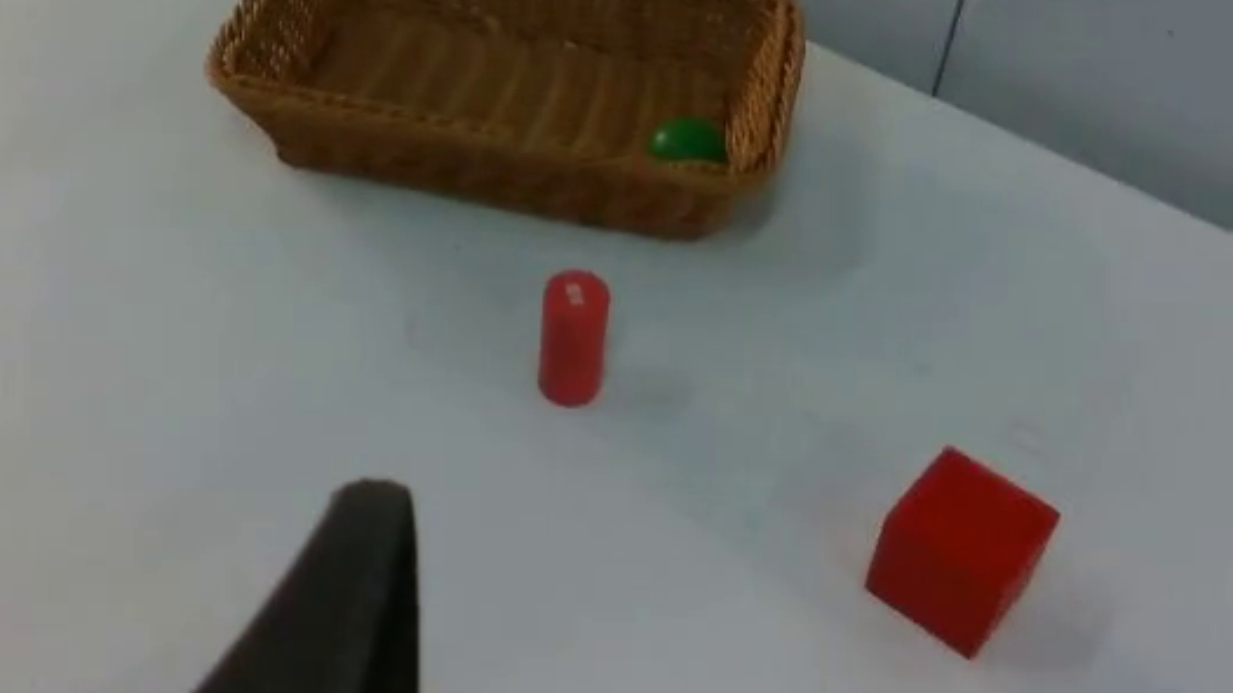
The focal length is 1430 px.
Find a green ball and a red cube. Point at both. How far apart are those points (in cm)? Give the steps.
Green ball: pixel (686, 139), depth ≈ 71.6 cm
Red cube: pixel (964, 539), depth ≈ 53.7 cm
Gap in the image plane ≈ 17.3 cm
Depth gap = 71.6 - 53.7 = 17.9 cm
Straight-line distance = √(gap in the image plane² + depth gap²) = √(17.3² + 17.9²) = 24.9 cm
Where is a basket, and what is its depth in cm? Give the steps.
Location: (473, 64)
Opposite edges: (228, 22), (790, 121)
Span in pixels = √((790 - 228)² + (121 - 22)²) = 571 px
Actual span ≈ 30.1 cm
Distance from the camera = focal length · actual span / span in pixels = 1430 · 30.1 / 571 = 75.4 cm
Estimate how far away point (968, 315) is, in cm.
69.7
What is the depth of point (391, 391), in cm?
65.4
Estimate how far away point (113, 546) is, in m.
0.590
